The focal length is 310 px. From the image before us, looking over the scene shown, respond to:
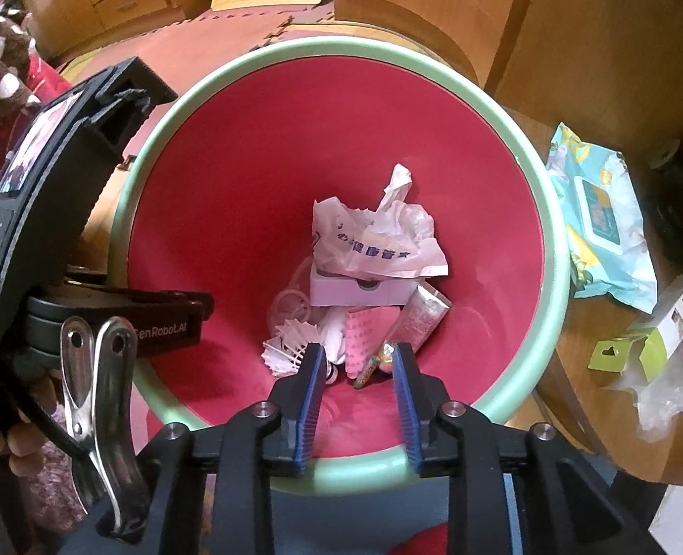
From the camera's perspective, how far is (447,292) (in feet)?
0.846

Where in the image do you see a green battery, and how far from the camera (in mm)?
[365, 371], 289 mm

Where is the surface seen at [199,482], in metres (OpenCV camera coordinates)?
(-0.042, 0.058, 0.066)

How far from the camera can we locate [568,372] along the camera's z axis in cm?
20.8

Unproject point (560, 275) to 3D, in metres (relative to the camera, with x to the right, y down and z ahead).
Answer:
(0.092, -0.001, 0.105)

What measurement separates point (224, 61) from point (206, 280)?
0.614 metres

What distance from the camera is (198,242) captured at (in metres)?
0.213

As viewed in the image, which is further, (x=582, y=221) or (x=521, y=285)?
(x=582, y=221)

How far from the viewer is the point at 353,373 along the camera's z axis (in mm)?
292

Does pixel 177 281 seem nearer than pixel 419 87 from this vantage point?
No

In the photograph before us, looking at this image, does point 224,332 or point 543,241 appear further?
point 224,332

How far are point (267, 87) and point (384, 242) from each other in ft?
0.469

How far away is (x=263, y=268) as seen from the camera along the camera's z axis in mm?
297

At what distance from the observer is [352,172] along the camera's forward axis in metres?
0.255

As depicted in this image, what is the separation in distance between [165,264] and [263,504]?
171mm

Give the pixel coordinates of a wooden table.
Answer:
[632,89]

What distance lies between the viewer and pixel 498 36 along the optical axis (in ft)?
0.768

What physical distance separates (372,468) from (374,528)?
305 mm

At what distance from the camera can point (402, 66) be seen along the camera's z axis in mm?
157
